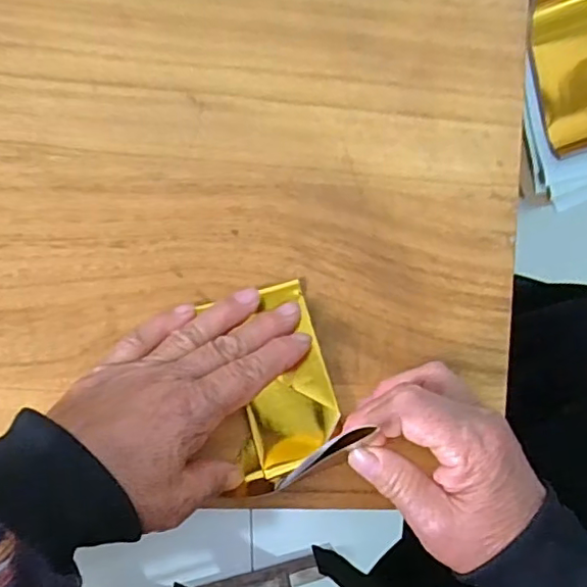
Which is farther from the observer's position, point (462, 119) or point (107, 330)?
point (462, 119)

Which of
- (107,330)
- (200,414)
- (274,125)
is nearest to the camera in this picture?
(200,414)

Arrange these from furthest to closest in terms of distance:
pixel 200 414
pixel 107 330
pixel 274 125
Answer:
pixel 274 125 → pixel 107 330 → pixel 200 414

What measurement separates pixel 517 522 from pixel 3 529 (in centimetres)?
21.7

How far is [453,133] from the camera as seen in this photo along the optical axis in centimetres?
37.4

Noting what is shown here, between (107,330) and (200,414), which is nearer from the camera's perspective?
(200,414)

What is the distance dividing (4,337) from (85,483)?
0.370 feet

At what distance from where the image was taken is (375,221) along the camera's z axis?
357mm

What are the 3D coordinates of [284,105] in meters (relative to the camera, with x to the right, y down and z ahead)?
(-0.006, -0.093, 0.361)

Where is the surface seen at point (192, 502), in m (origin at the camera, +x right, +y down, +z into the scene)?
(-0.048, 0.100, 0.271)

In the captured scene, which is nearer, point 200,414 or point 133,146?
point 200,414

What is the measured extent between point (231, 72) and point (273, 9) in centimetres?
4.1

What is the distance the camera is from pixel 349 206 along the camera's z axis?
357 mm

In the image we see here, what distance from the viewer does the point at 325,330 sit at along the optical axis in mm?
339

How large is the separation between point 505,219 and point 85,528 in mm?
279

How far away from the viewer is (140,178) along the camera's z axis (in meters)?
0.339

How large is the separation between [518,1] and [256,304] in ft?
0.733

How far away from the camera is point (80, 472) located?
9.20 inches

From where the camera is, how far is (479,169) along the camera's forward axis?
37.1 centimetres

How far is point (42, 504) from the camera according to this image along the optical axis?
0.220m

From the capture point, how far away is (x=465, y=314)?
1.165 ft

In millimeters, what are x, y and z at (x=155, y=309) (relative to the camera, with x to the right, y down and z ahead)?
(-74, 12, 327)

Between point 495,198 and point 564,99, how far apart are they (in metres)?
0.619
